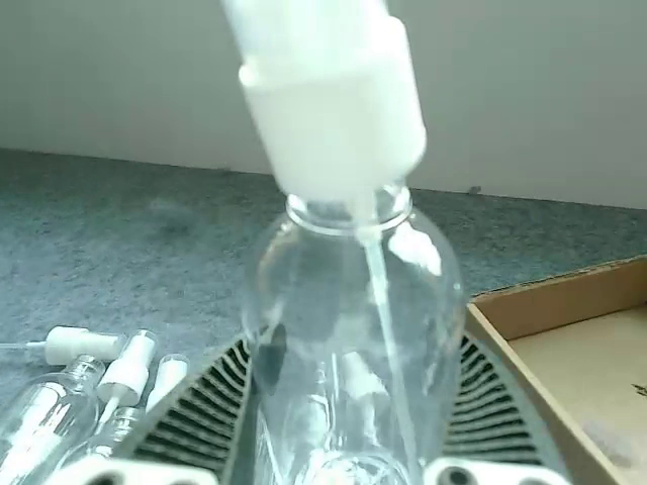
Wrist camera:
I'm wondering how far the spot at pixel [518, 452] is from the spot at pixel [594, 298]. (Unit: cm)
approximately 24.9 centimeters
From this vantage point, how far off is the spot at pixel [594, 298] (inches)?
approximately 11.5 inches
